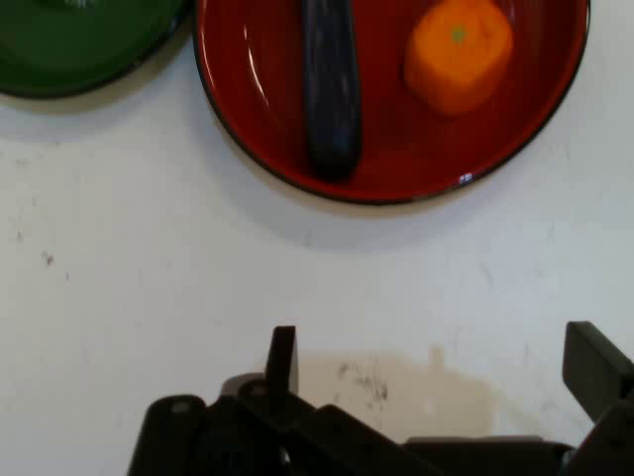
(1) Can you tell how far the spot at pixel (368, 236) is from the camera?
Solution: 39.5 centimetres
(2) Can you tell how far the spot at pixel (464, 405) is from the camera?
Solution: 37.2 centimetres
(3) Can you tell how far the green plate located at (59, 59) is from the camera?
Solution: 43.6 centimetres
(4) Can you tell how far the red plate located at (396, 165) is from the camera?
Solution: 39.3 centimetres
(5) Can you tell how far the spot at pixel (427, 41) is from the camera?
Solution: 34.9 centimetres
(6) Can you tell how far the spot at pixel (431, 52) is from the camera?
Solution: 34.9 centimetres
